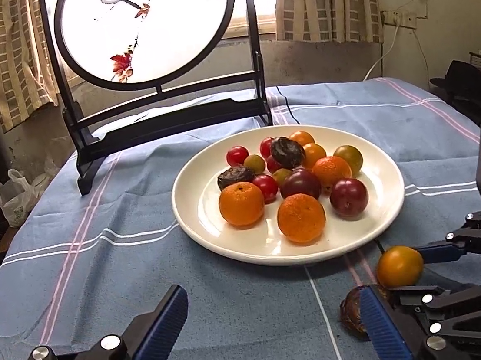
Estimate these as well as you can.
Between the small orange fruit near (299, 214) and the dark wrinkled fruit near (285, 151), what's closest to the camera?
the small orange fruit
At what distance from the camera does the white plate appear (inches)?
approx. 11.9 inches
With the gripper opened to 0.9 inches, will the small orange fruit near (299, 214) fit between the fingers?
no
